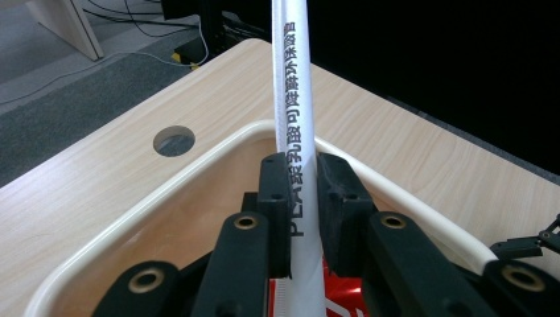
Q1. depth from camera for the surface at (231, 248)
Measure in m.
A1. Estimated at 0.063 m.

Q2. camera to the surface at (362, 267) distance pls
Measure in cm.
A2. Looks like 7.9 cm.

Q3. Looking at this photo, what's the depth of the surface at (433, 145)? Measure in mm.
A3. Looks like 371 mm.

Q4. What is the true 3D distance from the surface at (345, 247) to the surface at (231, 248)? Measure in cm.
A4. Around 3.4 cm.

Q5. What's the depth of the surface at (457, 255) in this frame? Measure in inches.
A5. 5.5 in or so.

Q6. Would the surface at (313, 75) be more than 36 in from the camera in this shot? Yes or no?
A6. No.

